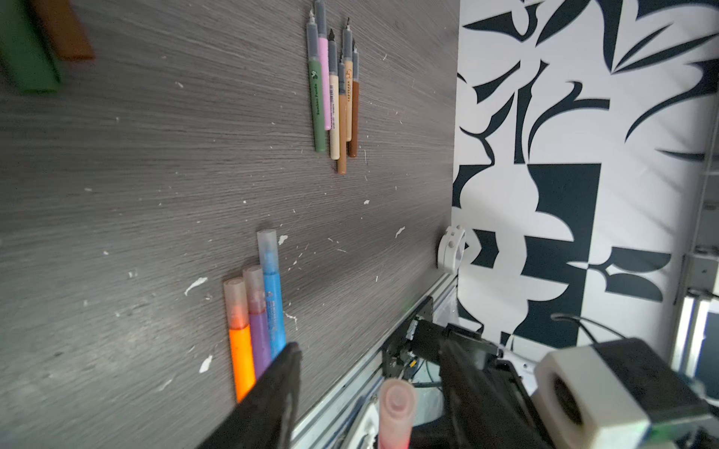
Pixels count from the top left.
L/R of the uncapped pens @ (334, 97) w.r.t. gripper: Left.
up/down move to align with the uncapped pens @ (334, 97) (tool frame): Up: 72 millimeters.
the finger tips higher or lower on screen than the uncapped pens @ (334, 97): Lower.
